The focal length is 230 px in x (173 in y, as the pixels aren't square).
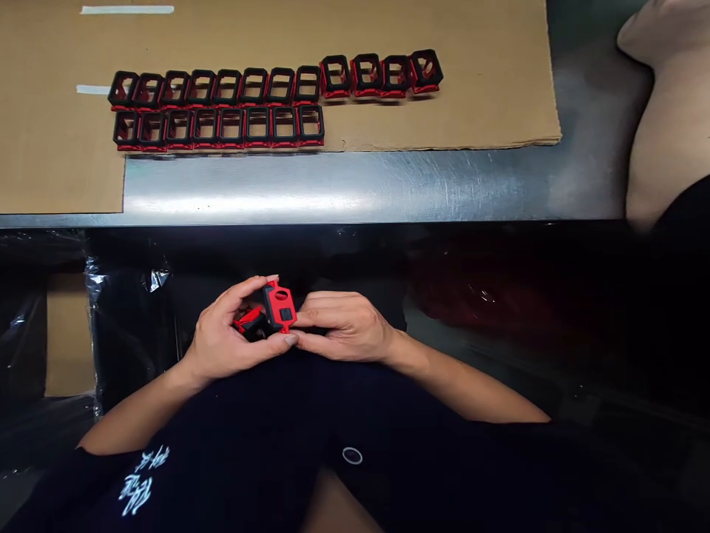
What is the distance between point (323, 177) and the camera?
29.6 cm

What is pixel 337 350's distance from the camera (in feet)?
0.736

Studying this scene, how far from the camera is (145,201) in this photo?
8.61 inches

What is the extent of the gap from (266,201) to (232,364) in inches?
9.38

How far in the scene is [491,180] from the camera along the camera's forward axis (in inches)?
14.55

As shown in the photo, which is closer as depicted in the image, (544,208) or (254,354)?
(254,354)

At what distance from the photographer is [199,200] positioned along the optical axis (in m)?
0.243

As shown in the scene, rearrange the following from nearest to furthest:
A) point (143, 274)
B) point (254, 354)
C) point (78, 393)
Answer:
point (254, 354)
point (143, 274)
point (78, 393)

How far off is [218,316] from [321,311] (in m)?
0.094

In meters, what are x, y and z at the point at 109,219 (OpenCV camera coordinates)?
(-0.290, -0.077, 0.201)

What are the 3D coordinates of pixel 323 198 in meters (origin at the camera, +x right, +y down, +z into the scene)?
(-0.038, -0.113, 0.295)

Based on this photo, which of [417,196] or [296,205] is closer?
[296,205]

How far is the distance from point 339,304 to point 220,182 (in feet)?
0.780

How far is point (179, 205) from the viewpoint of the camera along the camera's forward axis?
0.233 m

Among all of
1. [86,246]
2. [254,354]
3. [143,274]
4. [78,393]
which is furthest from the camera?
[78,393]

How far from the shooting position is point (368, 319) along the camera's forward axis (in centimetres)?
22.4

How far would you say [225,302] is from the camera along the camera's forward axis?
0.623 feet

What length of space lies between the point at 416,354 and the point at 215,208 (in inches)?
12.04

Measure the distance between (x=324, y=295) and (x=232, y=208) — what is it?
0.177 metres

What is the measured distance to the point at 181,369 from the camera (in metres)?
0.191

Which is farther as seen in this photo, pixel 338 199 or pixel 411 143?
pixel 411 143

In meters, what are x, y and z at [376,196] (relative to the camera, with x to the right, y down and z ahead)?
(0.024, -0.115, 0.316)

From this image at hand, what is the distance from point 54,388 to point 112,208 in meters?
0.790
